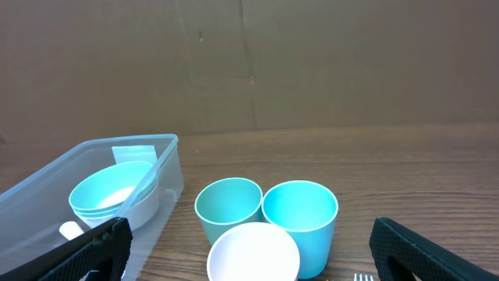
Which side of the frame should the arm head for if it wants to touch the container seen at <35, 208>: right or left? left
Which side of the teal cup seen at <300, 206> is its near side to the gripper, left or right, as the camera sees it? left
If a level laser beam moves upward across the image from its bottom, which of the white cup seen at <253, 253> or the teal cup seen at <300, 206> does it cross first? the white cup
